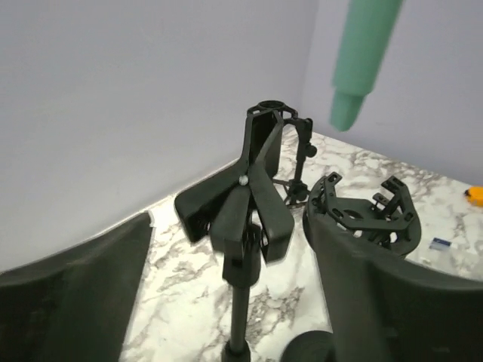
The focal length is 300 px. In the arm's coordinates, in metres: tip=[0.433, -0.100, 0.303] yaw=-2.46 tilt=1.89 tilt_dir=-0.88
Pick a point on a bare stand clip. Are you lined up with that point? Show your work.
Bare stand clip: at (253, 204)
Spot straight below the gripper: (230, 221)
Error right in the picture ≈ 0.009 m
Error up in the picture ≈ -0.015 m (measured in the arm's xy plane; from this camera angle, the point appears above the landing spot)
Picture right, in the arm's axes = (cos(yaw), sin(yaw)) = (cos(-2.46), sin(-2.46)) = (-0.777, -0.630)
Picture up, in the arm's axes = (-sin(yaw), cos(yaw)) = (0.630, -0.777)
Move = error right × picture right + error up × picture up = 0.009 × (-0.777, -0.630) + (-0.015) × (0.630, -0.777) = (-0.016, 0.006) m
Target = tip + move = (0.433, -0.100) + (-0.016, 0.006) = (0.417, -0.094) m
Length of the move = √((-0.016)² + 0.006²) = 0.017 m
Lined up (within 0.02 m)? 0.017 < 0.02, so yes
